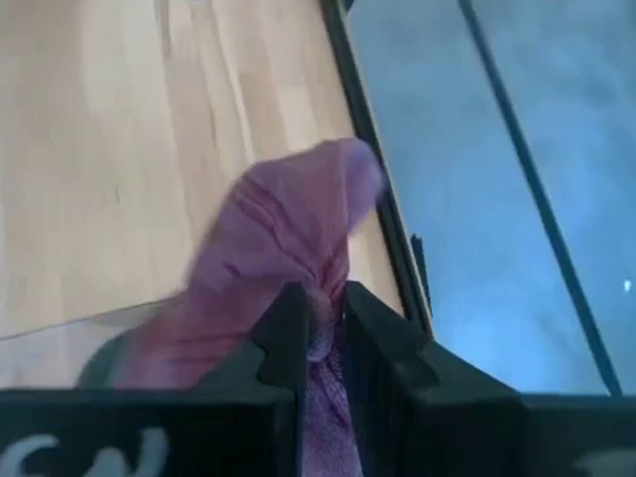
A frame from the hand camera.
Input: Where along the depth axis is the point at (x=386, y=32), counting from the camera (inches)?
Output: 75 inches
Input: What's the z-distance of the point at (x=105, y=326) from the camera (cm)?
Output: 43 centimetres
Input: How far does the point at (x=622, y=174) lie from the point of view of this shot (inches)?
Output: 85 inches
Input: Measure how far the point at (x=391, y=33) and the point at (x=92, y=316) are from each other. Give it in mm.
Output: 1869 millimetres
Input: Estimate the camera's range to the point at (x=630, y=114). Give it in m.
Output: 2.30 metres
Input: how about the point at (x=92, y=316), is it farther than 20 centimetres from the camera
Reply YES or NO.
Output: YES
